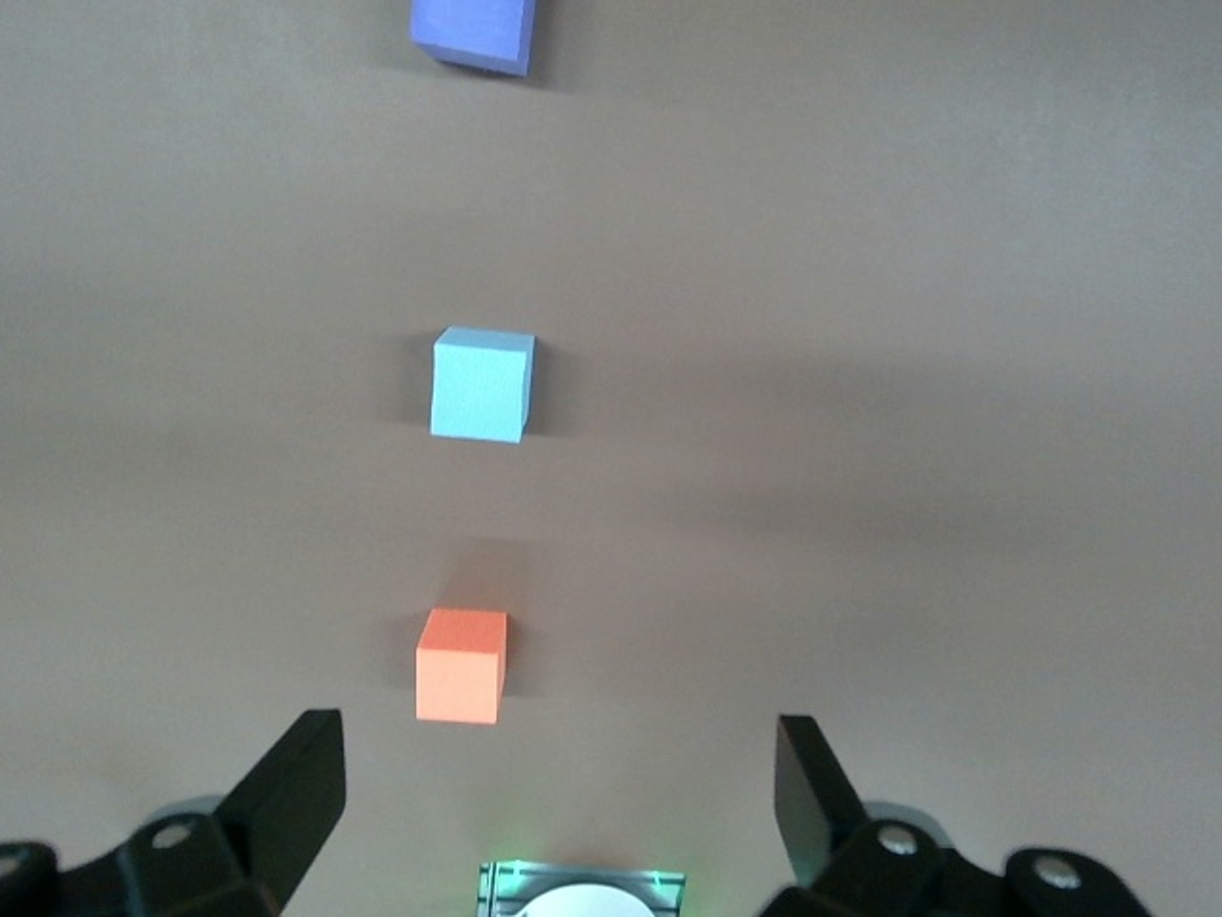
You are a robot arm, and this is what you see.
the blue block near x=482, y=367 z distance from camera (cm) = 47.0
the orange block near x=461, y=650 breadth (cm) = 6.6
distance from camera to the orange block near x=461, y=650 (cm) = 54.7
